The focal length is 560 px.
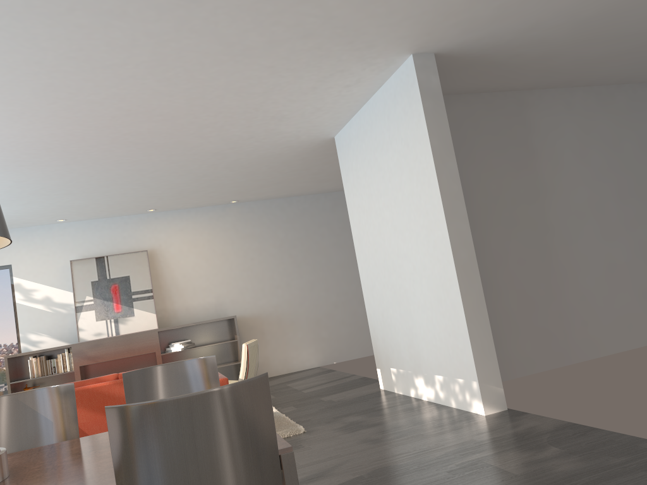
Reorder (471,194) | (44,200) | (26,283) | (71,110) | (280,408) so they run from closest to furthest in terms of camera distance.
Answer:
1. (71,110)
2. (471,194)
3. (280,408)
4. (44,200)
5. (26,283)

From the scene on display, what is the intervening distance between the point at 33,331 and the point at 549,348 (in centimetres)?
757

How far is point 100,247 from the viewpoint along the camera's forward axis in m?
9.34

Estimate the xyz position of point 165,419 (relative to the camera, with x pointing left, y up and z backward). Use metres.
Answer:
(0.43, -0.49, -1.51)

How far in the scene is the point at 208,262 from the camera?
32.2ft

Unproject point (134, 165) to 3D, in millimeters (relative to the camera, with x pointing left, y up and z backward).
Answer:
(2276, 875, -6762)

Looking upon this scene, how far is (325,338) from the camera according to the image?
10202 mm

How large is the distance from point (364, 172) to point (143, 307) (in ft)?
15.7

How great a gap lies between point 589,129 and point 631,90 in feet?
2.96

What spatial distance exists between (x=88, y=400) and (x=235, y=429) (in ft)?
11.5

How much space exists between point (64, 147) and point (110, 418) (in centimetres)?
487

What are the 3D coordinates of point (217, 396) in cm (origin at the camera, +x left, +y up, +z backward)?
(29, -44, -155)

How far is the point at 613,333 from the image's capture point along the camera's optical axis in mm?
6347

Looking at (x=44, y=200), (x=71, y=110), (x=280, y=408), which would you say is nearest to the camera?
(x=71, y=110)

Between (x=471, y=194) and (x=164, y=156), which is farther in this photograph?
(x=164, y=156)

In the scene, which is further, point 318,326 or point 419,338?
point 318,326

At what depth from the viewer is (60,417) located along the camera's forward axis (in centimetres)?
278

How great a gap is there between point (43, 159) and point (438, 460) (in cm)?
497

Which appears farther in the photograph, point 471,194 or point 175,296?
point 175,296

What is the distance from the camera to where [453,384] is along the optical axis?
16.5 feet

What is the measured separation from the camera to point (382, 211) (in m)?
5.97

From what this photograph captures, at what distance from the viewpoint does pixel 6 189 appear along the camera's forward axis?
6812 millimetres

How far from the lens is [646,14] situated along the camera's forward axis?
498 cm
